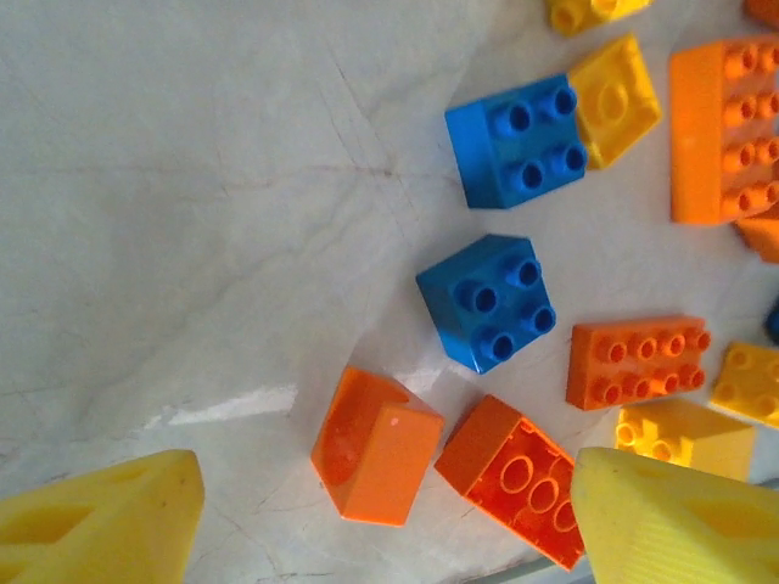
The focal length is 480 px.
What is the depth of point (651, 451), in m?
0.183
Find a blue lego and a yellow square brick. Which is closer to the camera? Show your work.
Blue lego: pixel (485, 295), depth ≈ 13.8 cm
Yellow square brick: pixel (683, 432), depth ≈ 17.7 cm
Comparison: 13.8 < 17.7
Closer: blue lego
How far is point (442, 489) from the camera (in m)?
0.169
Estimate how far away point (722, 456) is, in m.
0.179
